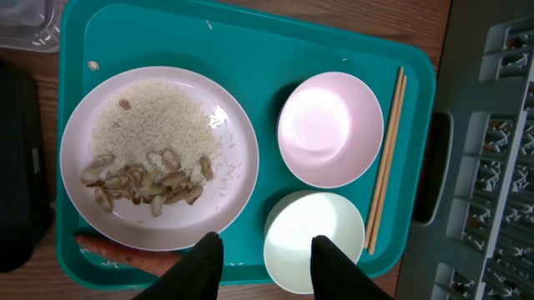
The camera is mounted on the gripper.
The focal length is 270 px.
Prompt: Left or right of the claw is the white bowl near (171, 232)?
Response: left

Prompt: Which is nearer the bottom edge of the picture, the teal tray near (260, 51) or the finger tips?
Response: the finger tips

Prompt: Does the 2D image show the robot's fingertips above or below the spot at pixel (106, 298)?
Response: above

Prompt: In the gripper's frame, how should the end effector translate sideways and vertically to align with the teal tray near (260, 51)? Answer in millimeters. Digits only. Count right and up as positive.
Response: -7, 40

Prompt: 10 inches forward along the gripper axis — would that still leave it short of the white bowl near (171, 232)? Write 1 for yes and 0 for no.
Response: 0

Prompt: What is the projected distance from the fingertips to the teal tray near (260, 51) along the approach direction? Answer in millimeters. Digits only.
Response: 243

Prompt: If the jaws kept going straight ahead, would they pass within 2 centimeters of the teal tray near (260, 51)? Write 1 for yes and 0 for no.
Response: 0

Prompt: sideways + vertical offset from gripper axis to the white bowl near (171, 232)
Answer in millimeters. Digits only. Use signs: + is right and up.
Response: -104, -138

